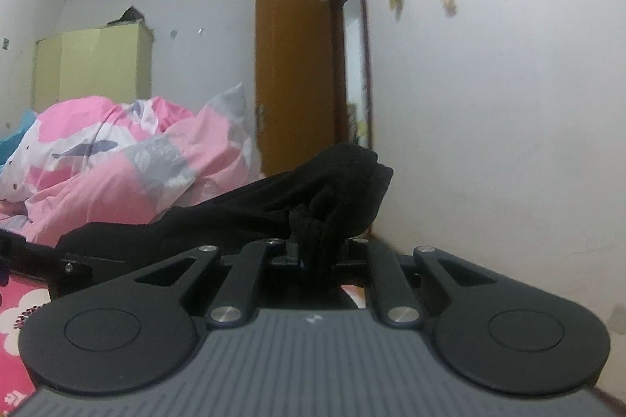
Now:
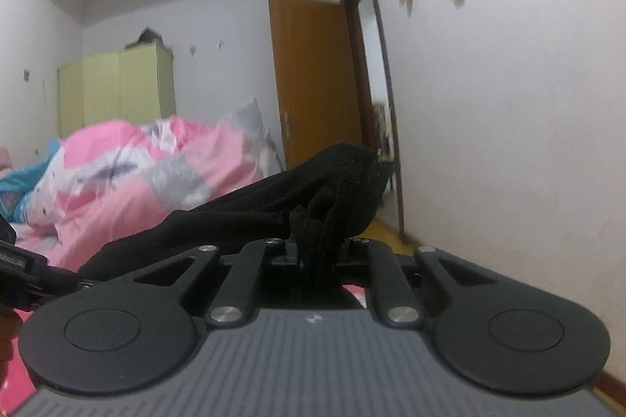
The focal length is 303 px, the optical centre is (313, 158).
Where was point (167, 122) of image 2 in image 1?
[149, 102]
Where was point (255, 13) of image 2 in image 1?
[240, 2]
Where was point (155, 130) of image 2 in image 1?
[136, 108]
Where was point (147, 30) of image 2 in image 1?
[131, 8]
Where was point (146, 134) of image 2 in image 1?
[127, 112]
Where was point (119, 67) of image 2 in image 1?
[98, 45]
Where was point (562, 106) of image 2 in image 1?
[545, 120]
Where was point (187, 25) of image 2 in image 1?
[170, 8]
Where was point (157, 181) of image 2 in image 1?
[140, 161]
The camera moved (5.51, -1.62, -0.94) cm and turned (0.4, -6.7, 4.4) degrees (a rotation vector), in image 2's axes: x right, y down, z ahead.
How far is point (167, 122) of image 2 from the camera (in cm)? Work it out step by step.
In image 1: (149, 102)
Lens distortion: too large to triangulate
Estimated depth ≈ 96.0 cm
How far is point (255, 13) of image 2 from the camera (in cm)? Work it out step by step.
In image 1: (240, 2)
Lens distortion: too large to triangulate
Estimated depth ≈ 258.2 cm
